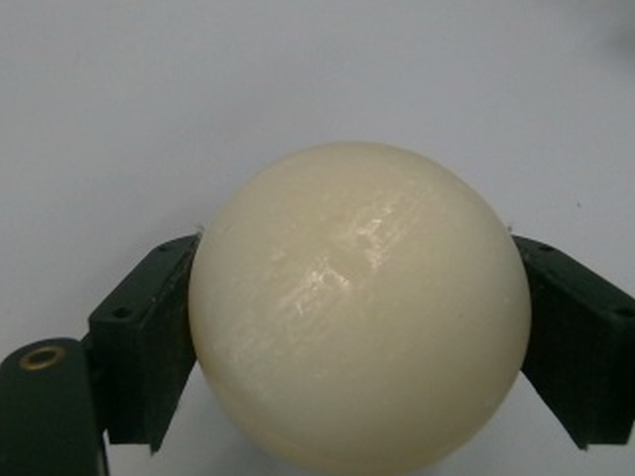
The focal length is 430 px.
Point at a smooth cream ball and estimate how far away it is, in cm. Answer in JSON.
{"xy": [360, 312], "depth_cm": 6.3}
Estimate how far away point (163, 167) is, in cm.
16.9
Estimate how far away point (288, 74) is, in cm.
18.9
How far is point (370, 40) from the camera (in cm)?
19.8
